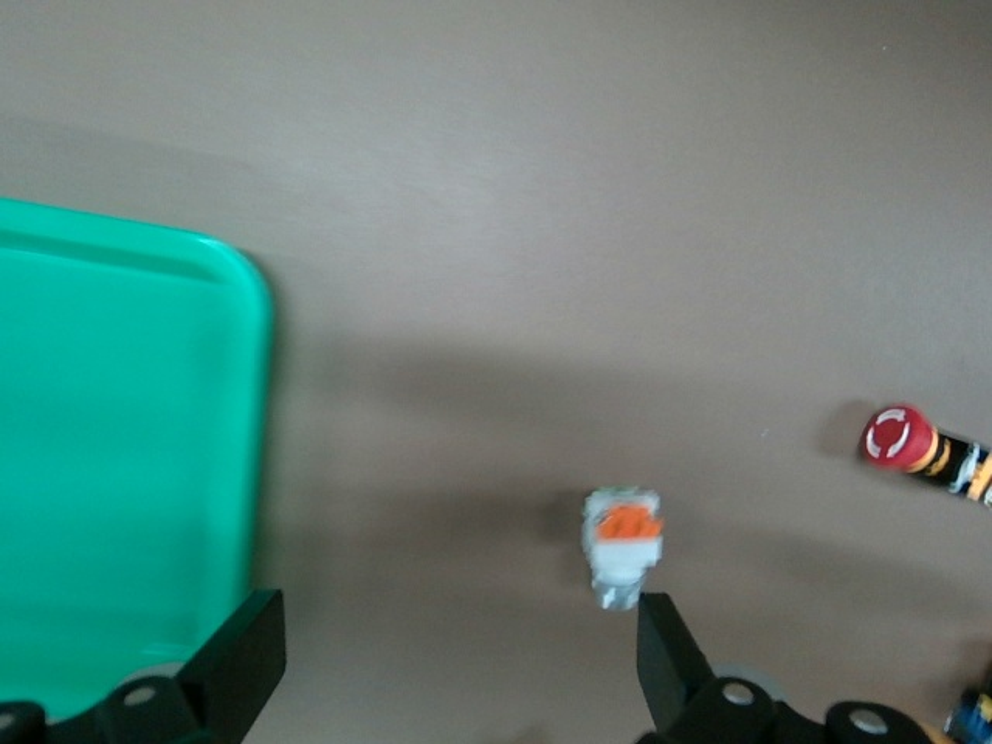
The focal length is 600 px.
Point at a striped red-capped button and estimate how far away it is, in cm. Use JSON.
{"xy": [918, 445], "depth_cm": 34.7}
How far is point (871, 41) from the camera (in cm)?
32.5
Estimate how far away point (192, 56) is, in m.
0.298
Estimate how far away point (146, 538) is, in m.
0.346
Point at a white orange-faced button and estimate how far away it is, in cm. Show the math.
Pixel: (623, 544)
Edges: (622, 489), (622, 609)
Size in pixels = 609 − 489 = 120 px
Physical size ≈ 7.4 cm
Distance from the camera = focal length × physical size / size in pixels = 600 × 7.4 / 120 = 37.0 cm
